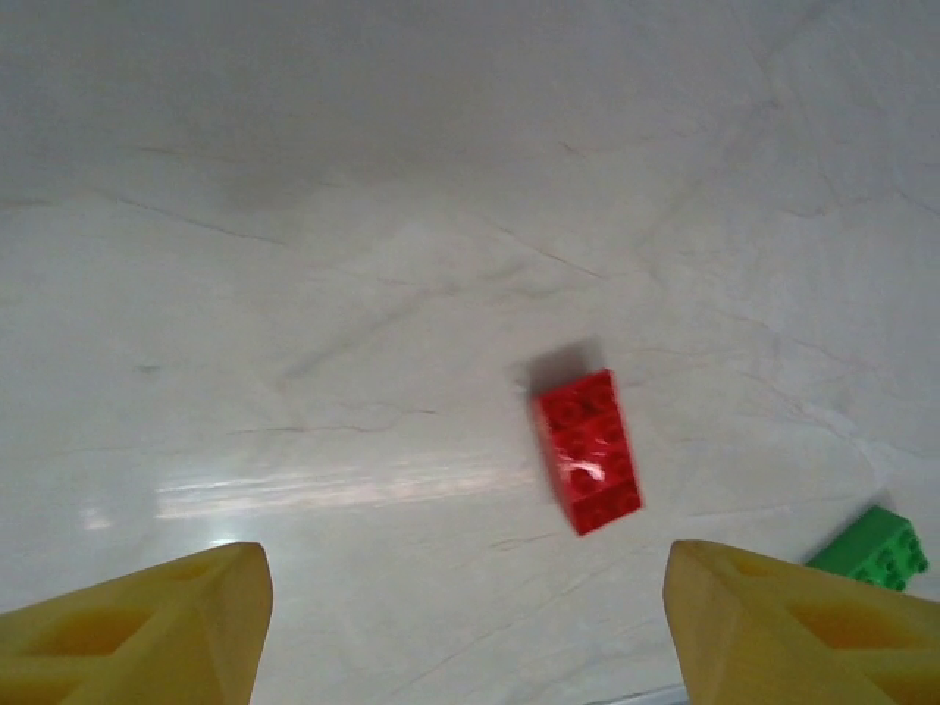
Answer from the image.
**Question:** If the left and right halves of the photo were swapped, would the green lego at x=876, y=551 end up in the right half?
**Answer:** No.

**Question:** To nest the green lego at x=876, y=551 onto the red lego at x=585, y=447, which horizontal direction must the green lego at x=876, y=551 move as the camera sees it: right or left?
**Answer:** Left.

